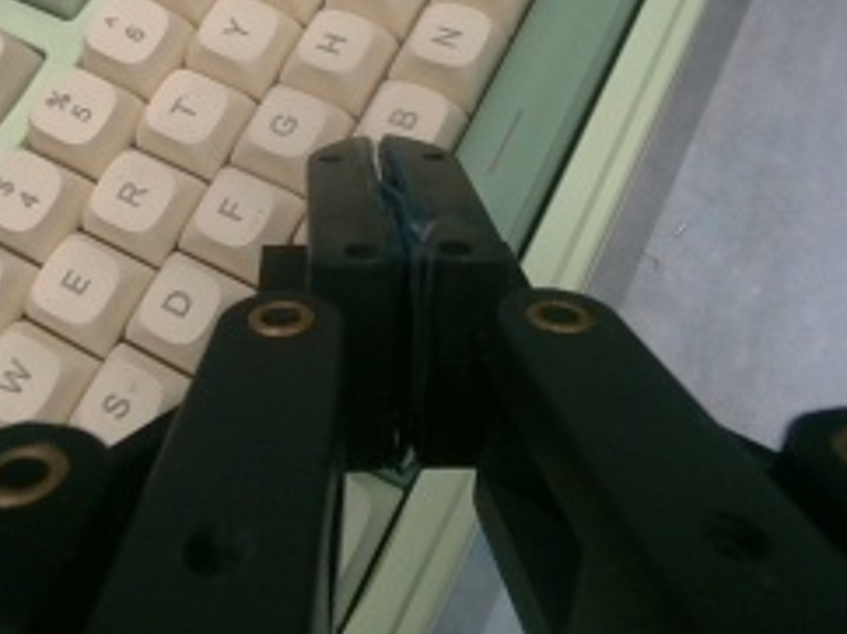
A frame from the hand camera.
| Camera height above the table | 14.8 cm. |
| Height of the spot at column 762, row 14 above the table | 0.0 cm. |
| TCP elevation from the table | 4.9 cm. |
